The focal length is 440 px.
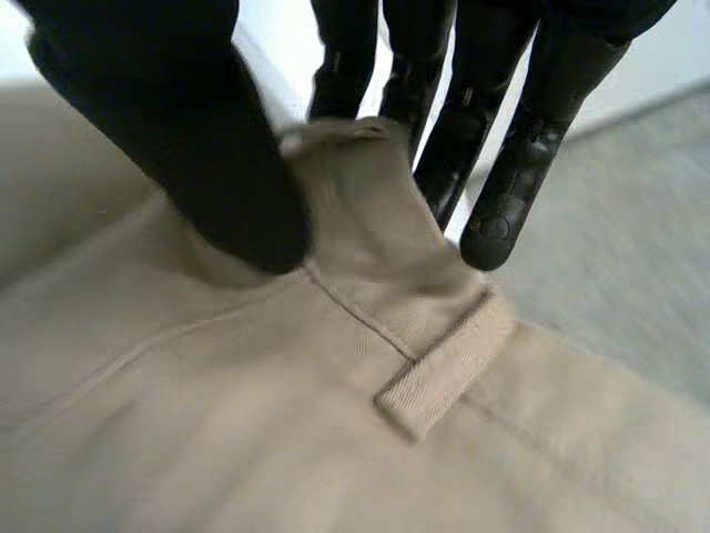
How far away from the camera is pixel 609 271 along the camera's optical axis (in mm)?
646

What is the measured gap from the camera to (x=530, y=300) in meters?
0.693

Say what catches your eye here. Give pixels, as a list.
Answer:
- trousers (279, 422)

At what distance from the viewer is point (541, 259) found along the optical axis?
2.349ft

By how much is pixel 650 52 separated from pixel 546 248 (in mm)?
351

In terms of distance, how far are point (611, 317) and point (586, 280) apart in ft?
0.228

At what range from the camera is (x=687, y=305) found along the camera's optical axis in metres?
0.569

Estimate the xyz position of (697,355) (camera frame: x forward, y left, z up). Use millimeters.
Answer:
(537, -429, -115)

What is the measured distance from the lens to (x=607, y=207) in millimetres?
698

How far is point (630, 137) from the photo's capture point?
73.7 cm

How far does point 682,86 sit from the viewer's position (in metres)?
0.727

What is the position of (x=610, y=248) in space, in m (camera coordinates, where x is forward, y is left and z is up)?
(0.662, -0.396, 0.023)

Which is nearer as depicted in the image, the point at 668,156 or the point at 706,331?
the point at 706,331

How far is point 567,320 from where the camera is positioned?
64.5 centimetres

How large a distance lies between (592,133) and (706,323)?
38.9 cm

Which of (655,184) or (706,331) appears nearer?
(706,331)

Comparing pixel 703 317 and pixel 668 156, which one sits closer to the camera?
pixel 703 317

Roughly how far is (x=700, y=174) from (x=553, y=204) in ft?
0.673
